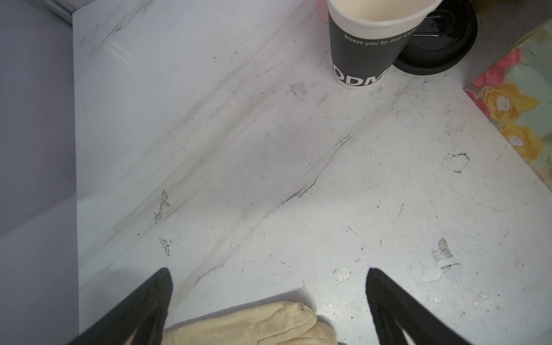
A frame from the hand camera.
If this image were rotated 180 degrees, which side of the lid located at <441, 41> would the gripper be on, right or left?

Right.

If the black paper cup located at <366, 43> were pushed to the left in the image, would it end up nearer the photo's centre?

Yes.

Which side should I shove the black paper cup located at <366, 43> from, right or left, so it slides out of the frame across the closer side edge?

Left.

